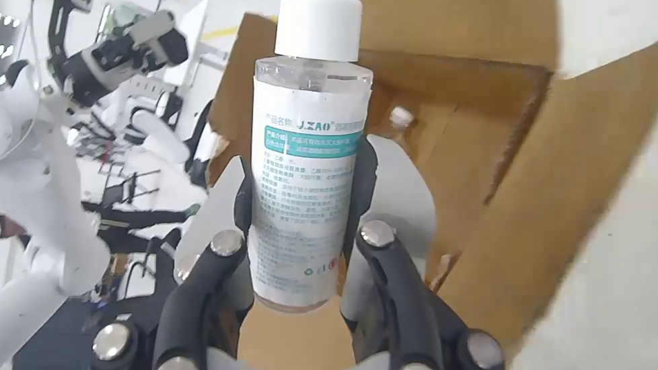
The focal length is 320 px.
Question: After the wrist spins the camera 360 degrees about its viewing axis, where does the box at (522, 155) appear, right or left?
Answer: right

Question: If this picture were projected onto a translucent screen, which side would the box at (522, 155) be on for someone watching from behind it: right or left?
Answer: left

